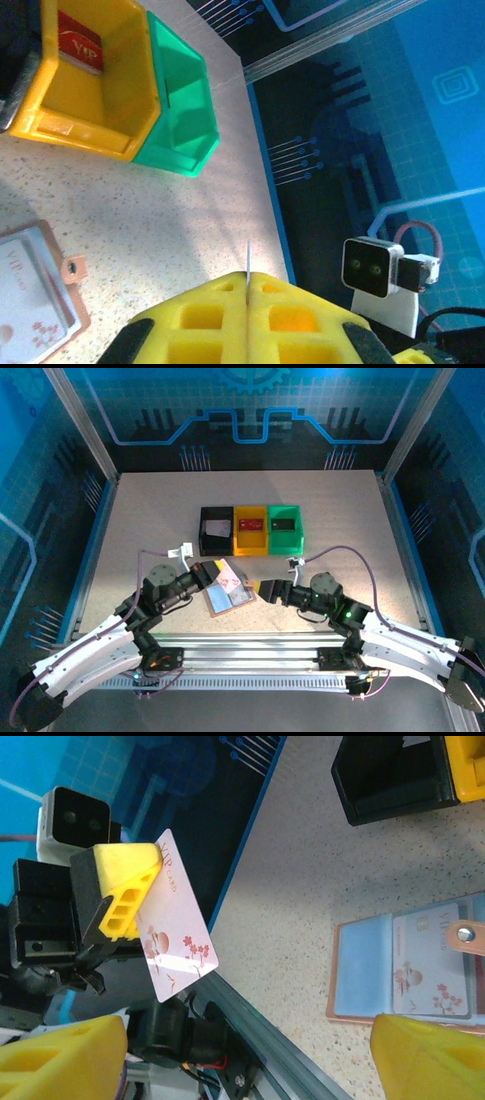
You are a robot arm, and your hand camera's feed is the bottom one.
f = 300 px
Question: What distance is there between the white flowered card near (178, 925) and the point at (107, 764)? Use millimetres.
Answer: About 632 mm.

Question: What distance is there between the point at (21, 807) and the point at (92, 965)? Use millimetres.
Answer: About 545 mm.

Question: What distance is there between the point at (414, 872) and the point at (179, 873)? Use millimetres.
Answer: About 234 mm.

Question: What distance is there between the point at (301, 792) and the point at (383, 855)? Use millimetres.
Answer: About 281 mm.

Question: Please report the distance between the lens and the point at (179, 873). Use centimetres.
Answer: About 15.9 cm.

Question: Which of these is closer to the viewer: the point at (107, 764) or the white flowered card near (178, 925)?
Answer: The white flowered card near (178, 925).

